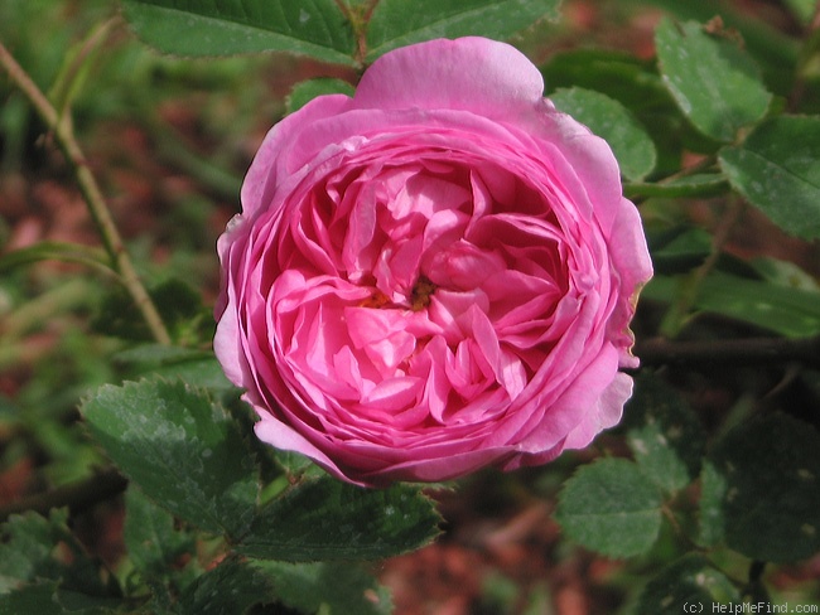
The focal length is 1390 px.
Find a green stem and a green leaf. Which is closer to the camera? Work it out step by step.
Green stem: at (700, 274), depth ≈ 29.9 cm
Green leaf: at (339, 522), depth ≈ 22.2 cm
Comparison: 22.2 < 29.9
Closer to the camera: green leaf
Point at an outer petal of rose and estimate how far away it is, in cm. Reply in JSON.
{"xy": [452, 80], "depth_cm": 21.3}
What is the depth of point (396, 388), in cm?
22.2
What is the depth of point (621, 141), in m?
0.261
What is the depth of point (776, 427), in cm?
27.2
